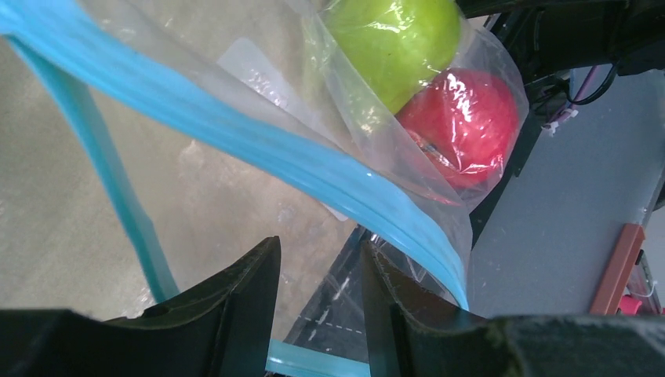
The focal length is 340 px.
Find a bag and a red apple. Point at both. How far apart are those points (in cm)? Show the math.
Bag: at (172, 176), depth: about 17.0 cm
Red apple: at (458, 118), depth: about 19.5 cm
Offset in the image plane: about 15.7 cm
Depth offset = 19.5 - 17.0 = 2.5 cm
Distance = sqrt(offset in the image plane^2 + depth offset^2) = sqrt(15.7^2 + 2.5^2) = 15.9 cm
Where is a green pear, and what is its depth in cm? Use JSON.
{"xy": [395, 35], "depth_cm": 17.7}
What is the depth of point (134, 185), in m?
0.16
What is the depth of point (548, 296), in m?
0.43
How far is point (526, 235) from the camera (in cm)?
37.5
